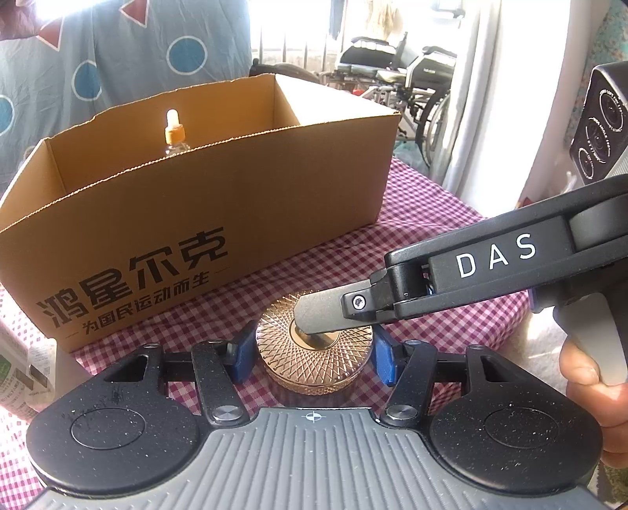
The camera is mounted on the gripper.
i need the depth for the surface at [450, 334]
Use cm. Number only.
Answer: 18.2
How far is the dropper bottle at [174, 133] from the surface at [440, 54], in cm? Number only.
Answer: 120.2
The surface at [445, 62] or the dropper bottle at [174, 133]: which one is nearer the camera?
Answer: dropper bottle at [174, 133]
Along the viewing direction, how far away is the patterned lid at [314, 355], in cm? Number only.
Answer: 11.6
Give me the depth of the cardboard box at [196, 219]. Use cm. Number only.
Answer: 15.6
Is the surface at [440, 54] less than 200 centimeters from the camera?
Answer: yes
